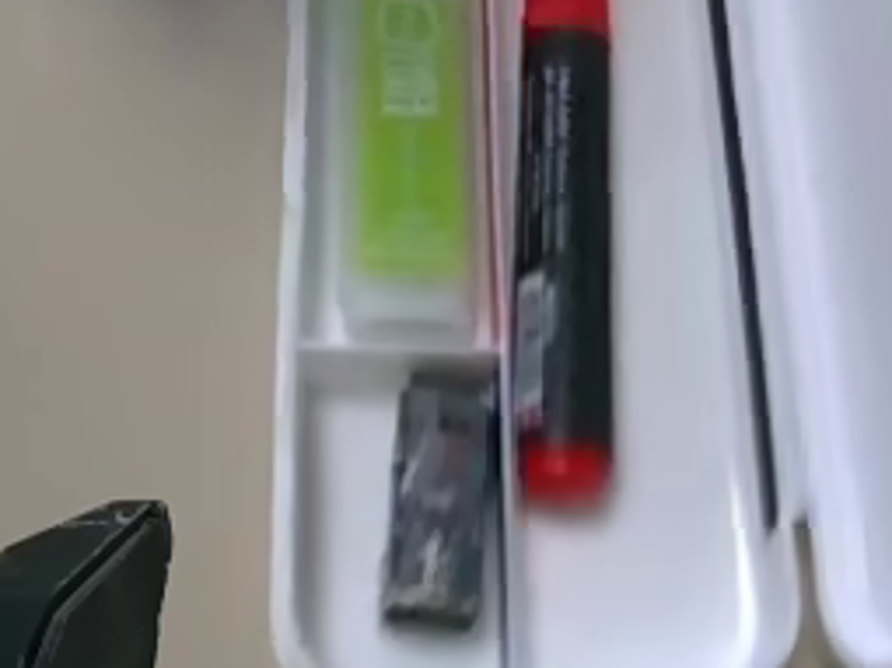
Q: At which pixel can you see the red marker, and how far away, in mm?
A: x=561, y=211, 255mm
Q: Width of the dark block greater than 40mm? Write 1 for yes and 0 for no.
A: 0
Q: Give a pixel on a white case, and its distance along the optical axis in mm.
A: x=561, y=627, 237mm
